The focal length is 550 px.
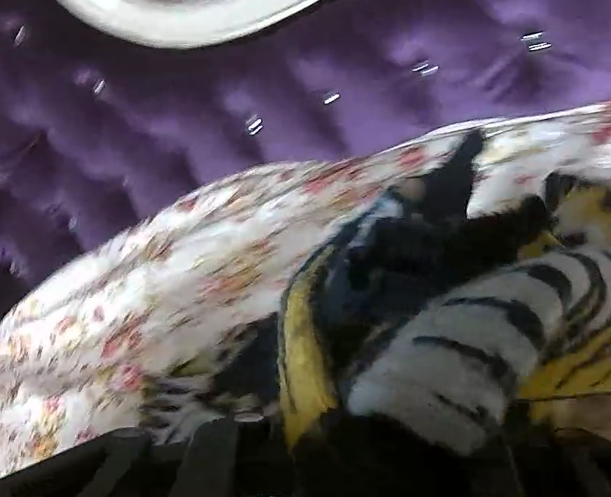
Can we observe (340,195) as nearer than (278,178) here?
Yes

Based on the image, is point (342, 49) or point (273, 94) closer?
point (342, 49)

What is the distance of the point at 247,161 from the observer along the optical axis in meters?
0.570

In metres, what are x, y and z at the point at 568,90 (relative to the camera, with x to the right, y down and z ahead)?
(0.199, -0.123, 0.374)

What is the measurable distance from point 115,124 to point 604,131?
494mm

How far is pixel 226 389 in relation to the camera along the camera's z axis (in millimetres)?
326

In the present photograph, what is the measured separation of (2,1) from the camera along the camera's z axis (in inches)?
20.82

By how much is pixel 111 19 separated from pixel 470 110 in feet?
1.294

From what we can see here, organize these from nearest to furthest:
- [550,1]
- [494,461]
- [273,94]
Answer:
[494,461], [550,1], [273,94]

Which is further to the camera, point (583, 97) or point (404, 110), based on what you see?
point (404, 110)

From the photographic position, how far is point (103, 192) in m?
0.641

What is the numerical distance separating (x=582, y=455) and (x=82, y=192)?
26.07 inches

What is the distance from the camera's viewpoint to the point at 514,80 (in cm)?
39.3

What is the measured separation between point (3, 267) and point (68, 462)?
70.4 cm

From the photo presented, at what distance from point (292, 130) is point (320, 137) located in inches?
1.17

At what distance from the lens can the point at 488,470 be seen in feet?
0.240

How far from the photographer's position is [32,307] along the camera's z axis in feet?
1.942

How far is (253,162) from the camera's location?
1.868 ft

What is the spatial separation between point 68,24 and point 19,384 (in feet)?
1.291

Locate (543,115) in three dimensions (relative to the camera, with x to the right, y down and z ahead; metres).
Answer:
(0.184, -0.106, 0.394)

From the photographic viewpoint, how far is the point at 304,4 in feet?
1.514

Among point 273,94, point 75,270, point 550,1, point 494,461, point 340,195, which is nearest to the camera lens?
point 494,461

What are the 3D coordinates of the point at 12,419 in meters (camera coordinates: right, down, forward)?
(-0.292, 0.163, 0.468)
